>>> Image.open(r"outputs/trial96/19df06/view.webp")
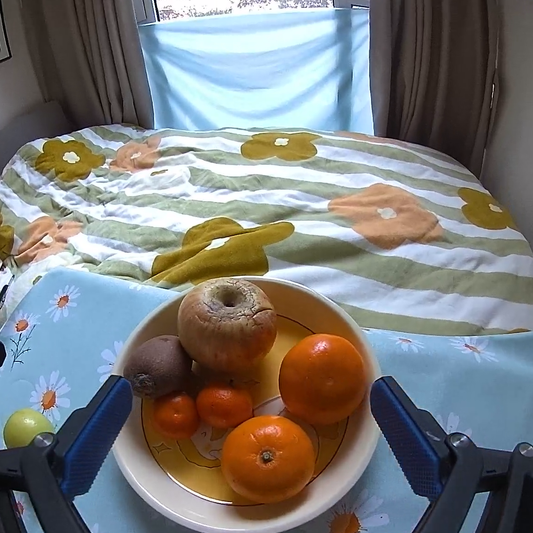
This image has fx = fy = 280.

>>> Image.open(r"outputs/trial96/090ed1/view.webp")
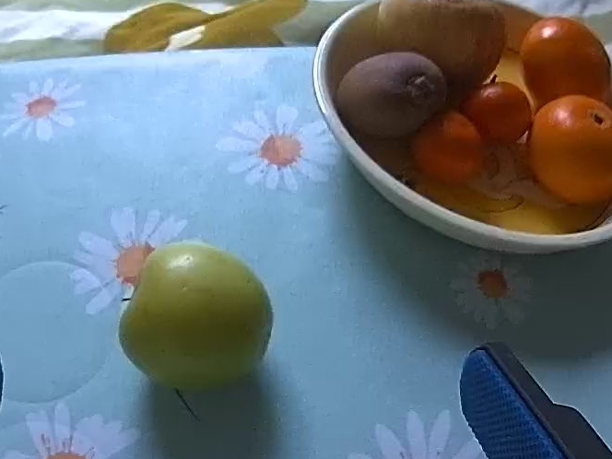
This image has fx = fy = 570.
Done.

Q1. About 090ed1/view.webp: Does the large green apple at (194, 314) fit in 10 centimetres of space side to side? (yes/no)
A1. yes

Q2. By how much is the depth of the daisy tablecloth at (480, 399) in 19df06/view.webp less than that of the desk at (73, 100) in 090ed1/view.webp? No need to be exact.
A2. 15 centimetres

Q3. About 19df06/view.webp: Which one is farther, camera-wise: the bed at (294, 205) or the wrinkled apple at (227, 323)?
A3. the bed

